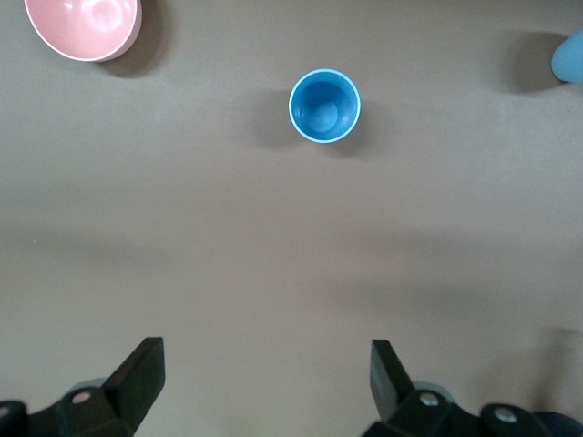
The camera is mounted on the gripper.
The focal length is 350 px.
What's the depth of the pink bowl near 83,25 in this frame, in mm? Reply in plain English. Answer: The z-distance from the camera to the pink bowl near 83,25 is 461 mm.
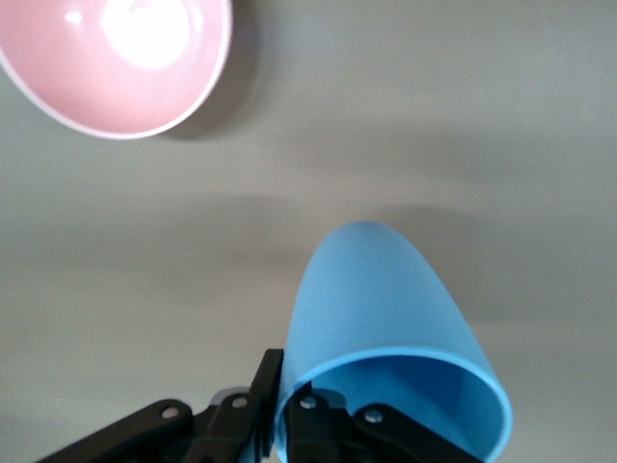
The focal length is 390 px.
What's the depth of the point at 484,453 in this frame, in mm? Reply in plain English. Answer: The z-distance from the camera to the point at 484,453 is 126 mm.
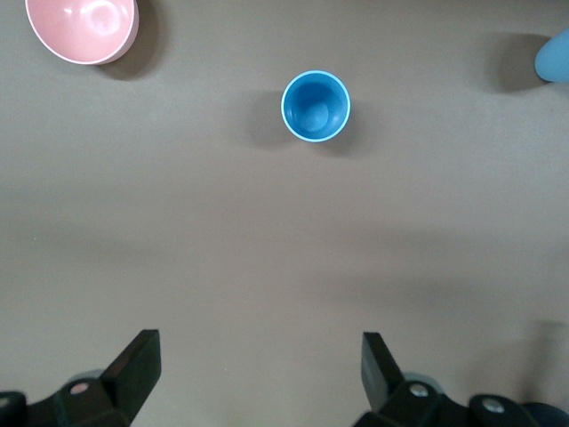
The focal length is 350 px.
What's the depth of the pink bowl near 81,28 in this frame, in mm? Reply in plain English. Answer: The z-distance from the camera to the pink bowl near 81,28 is 466 mm.
